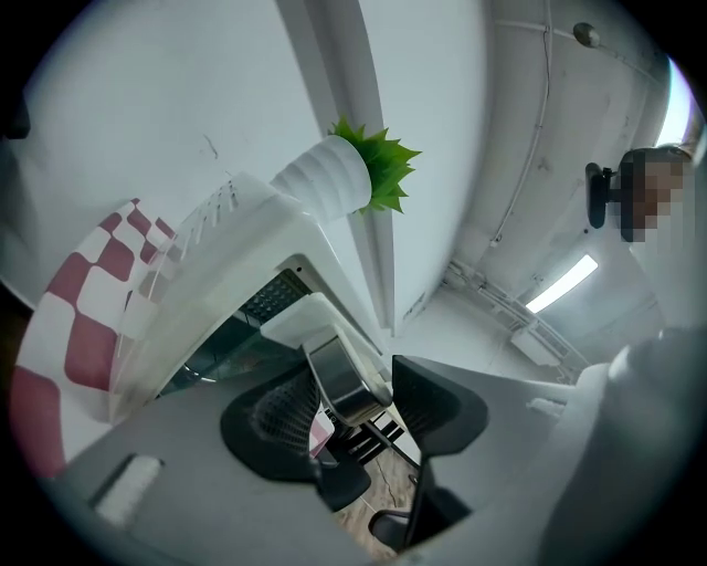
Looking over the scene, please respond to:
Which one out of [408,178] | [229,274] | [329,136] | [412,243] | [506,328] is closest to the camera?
[229,274]

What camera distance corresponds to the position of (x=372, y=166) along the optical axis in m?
0.173

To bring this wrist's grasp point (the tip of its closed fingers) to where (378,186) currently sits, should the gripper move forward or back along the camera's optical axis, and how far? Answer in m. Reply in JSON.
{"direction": "forward", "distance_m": 0.077}

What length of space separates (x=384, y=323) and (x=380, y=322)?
220 millimetres

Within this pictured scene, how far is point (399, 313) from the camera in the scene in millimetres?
2057

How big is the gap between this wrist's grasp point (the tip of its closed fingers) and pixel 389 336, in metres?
3.054

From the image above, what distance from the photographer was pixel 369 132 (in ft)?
1.624

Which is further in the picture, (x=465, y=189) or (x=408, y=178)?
(x=465, y=189)

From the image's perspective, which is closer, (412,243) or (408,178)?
(408,178)

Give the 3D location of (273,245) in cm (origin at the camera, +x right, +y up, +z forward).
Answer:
(-3.3, 1.4, 6.3)

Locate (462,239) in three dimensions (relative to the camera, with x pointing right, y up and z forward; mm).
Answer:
(1646, 630, 2229)

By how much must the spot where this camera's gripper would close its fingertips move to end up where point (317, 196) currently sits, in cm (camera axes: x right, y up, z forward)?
(-4.5, 14.0, 4.8)

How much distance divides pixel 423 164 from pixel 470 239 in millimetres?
1951

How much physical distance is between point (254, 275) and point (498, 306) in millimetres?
3680

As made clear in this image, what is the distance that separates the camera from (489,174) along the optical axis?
1.312m

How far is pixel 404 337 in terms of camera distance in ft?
9.703

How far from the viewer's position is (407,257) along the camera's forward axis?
1.198 m

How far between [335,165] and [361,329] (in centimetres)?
16.9

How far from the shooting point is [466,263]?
97.69 inches

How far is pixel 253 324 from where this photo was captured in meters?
0.329

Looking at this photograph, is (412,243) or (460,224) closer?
(412,243)

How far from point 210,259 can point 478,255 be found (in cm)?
291.6

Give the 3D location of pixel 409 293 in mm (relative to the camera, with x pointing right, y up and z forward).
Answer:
(635, -145, 1845)

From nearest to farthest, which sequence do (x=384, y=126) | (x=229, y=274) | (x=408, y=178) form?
(x=229, y=274), (x=384, y=126), (x=408, y=178)

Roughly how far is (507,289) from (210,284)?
3364 millimetres

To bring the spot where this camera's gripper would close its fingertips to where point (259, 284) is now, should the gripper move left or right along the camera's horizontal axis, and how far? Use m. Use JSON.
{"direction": "left", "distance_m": 0.060}

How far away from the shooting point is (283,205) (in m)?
0.067
